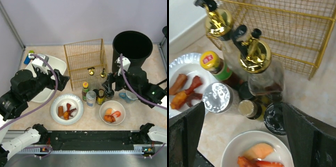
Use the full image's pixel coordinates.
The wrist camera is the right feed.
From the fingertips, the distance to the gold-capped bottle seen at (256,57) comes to 4.8 cm.
